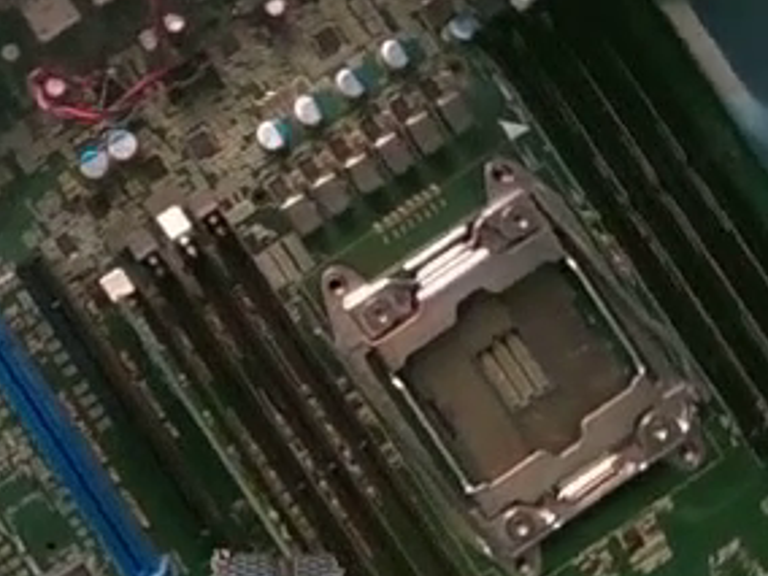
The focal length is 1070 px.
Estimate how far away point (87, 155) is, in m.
0.30
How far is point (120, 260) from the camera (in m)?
0.30
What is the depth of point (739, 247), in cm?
30.1
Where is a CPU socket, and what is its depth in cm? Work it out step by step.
Location: (507, 355)
Opposite edges: (431, 244), (604, 492)
Apparent span = √((604 − 431)² + (492 − 244)²) = 302 px
Physical span ≈ 8.4 cm
Distance from the camera = focal length × physical span / apparent span = 1070 × 8.4 / 302 = 29.8 cm
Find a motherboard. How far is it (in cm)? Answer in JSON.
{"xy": [320, 255], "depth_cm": 30.3}
